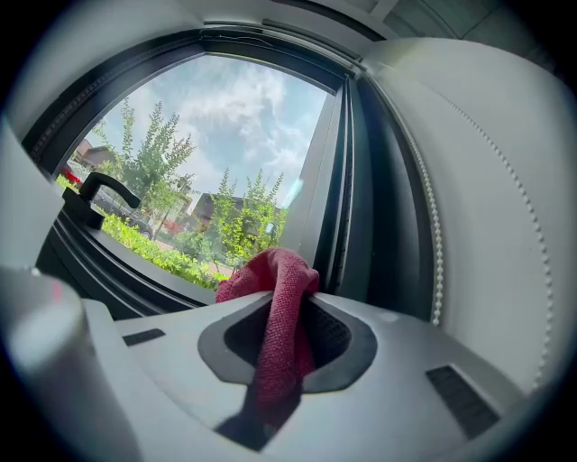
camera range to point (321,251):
0.13 m
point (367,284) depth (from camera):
0.10 m
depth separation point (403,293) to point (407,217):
0.02 m
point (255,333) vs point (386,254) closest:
Point (255,333)
